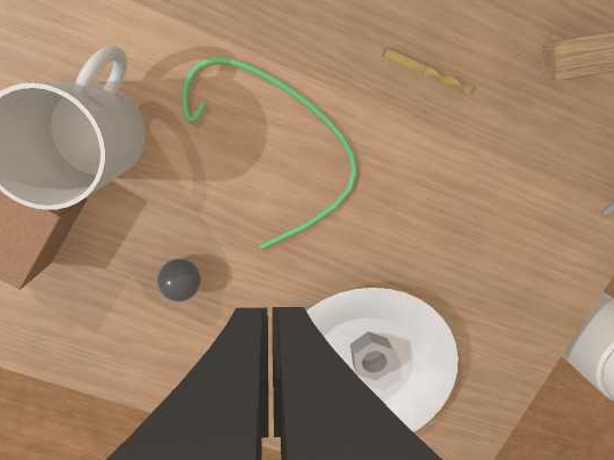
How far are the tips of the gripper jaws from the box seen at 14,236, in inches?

About 12.7 inches straight-line.

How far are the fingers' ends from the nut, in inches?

Close to 14.9 inches.

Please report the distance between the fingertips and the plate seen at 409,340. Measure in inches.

The fingertips are 15.2 inches from the plate seen at 409,340.

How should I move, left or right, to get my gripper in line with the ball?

The answer is left.

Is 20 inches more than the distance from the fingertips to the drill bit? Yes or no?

Yes.

